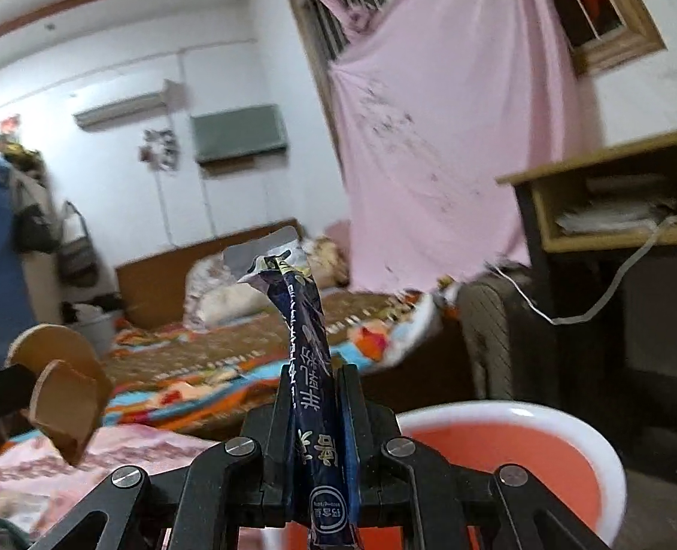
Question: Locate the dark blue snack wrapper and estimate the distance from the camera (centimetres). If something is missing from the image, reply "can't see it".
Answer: 310,359, 10.8 centimetres

